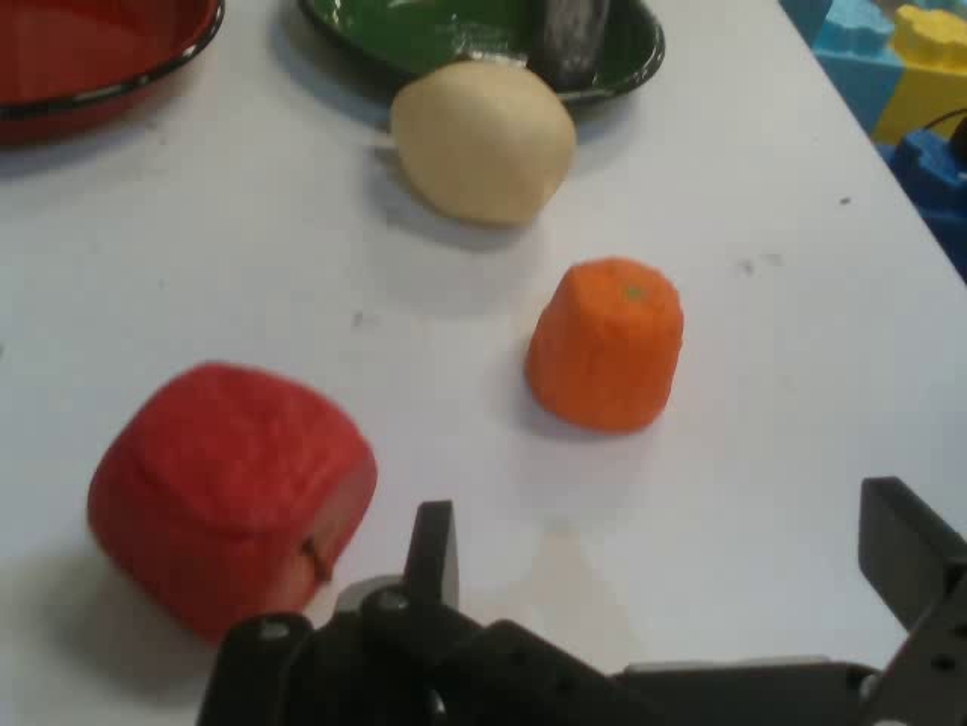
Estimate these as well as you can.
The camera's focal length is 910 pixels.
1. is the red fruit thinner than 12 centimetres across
Yes
